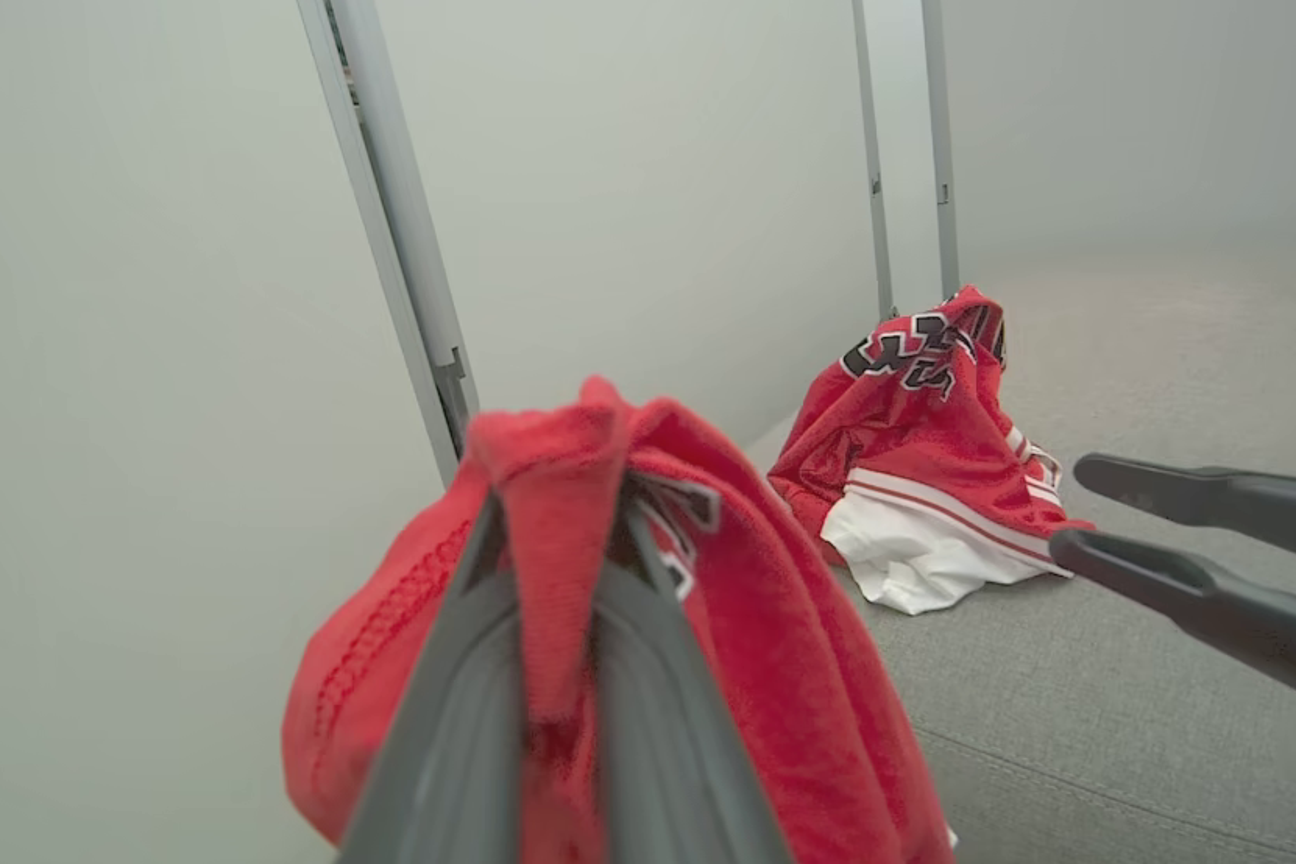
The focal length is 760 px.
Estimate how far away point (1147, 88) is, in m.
1.038
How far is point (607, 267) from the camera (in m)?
0.955
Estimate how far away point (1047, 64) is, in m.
1.124
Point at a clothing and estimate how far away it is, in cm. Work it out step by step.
Pixel: (914, 476)
Edge pixels: (864, 341), (965, 593)
Apparent size = √((965 - 864)² + (593 - 341)²) = 271 px
Physical size ≈ 16.7 cm
Distance = focal length × physical size / apparent size = 760 × 16.7 / 271 = 46.8 cm
